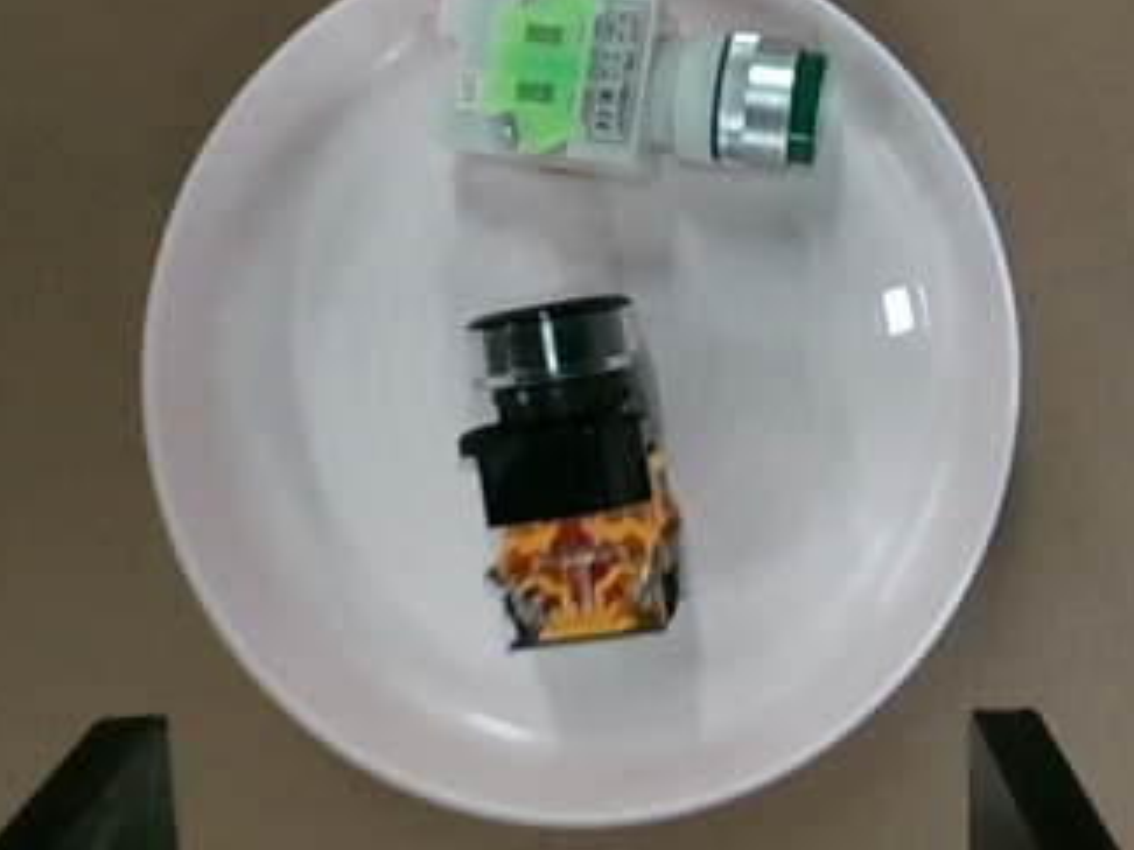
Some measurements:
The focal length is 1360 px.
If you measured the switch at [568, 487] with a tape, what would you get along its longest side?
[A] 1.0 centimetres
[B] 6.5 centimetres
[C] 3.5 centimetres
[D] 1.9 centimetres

[B] 6.5 centimetres

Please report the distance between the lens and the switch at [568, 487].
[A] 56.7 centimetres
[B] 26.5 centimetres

[B] 26.5 centimetres

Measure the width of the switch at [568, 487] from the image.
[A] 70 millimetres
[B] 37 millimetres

[B] 37 millimetres

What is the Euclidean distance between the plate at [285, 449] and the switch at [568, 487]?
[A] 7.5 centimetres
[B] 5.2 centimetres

[A] 7.5 centimetres

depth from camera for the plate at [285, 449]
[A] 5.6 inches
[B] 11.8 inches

[B] 11.8 inches

